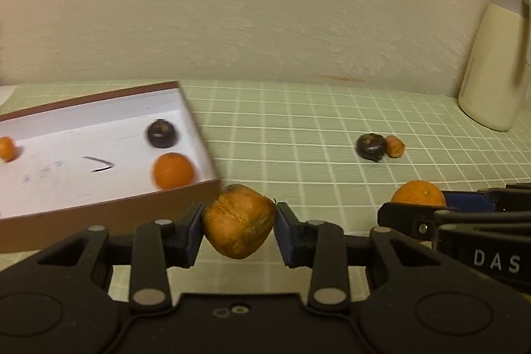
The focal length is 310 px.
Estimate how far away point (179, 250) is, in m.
0.100
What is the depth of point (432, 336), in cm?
4.1
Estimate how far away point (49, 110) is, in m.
0.355
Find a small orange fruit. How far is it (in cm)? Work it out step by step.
Position in the image: (173, 170)
Edges: (152, 174), (192, 166)
Size in the image = √((192 - 152)² + (174 - 166)²) = 41 px
True size ≈ 3.9 cm
Depth = focal length × true size / size in the image = 310 × 3.9 / 41 = 29.5 cm
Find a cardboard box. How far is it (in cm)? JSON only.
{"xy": [47, 194], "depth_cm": 27.6}
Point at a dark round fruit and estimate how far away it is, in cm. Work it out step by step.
Position in the image: (162, 135)
Edges: (161, 119), (161, 148)
Size in the image = 148 - 119 = 29 px
True size ≈ 3.4 cm
Depth = focal length × true size / size in the image = 310 × 3.4 / 29 = 36.3 cm
